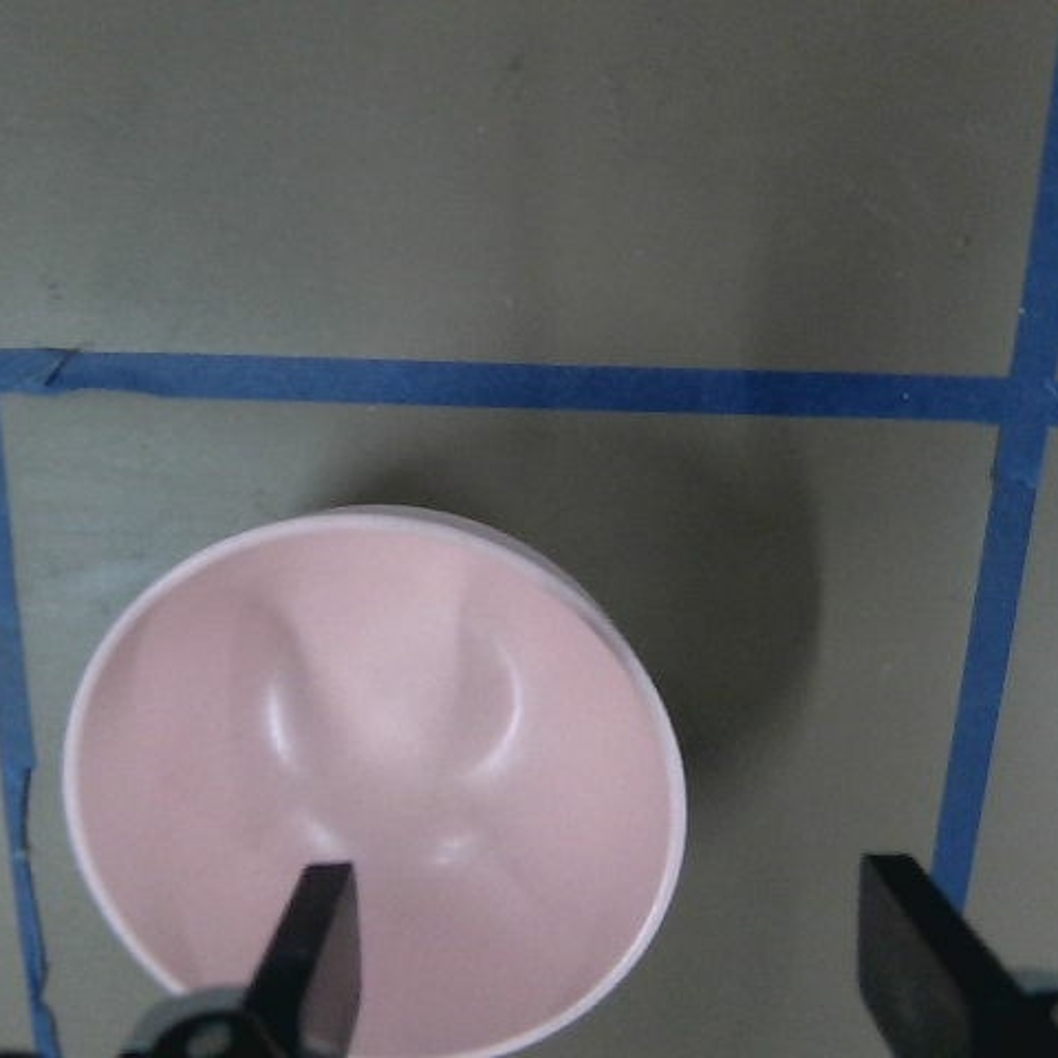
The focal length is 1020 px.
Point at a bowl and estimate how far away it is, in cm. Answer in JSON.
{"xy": [380, 688], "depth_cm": 24.5}
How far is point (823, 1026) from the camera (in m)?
0.265
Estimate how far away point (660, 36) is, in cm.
20.3
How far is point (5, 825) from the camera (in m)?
0.262
